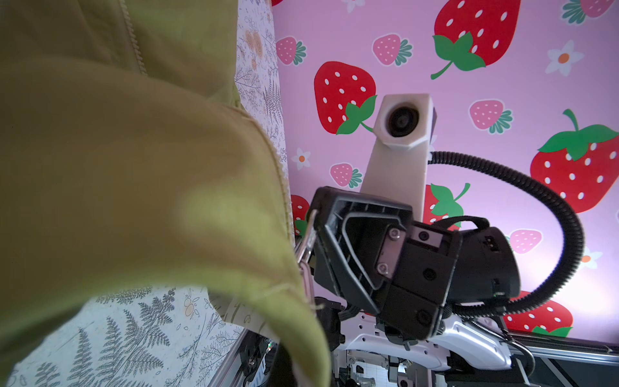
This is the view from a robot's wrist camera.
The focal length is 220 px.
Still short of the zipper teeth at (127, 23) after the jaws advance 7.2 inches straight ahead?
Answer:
No
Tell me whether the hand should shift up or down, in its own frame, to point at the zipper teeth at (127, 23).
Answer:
Up
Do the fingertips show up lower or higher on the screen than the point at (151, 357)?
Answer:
Higher
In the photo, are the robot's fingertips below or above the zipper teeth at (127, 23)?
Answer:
Below
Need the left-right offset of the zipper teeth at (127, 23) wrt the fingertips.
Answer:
Left: 11.0 centimetres
